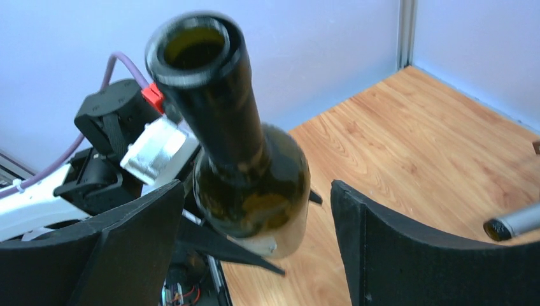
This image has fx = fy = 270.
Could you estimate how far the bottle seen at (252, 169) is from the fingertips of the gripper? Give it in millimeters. That's about 18 millimeters.
